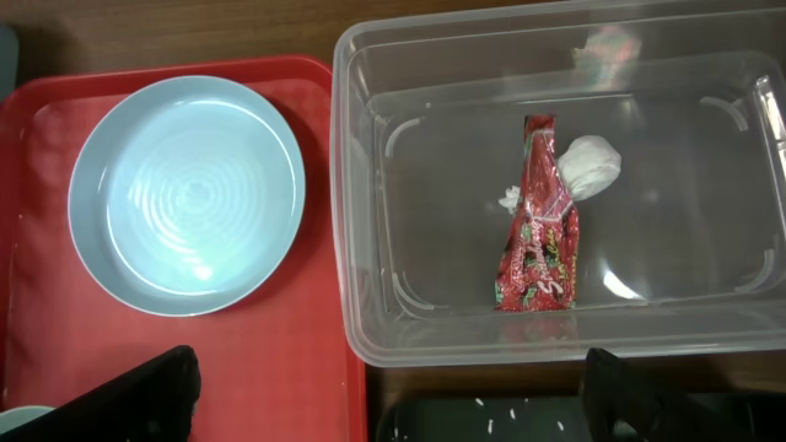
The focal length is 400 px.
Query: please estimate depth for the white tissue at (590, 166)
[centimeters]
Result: 27
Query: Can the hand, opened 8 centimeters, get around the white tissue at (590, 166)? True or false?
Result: true
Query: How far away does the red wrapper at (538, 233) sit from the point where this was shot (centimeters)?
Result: 27
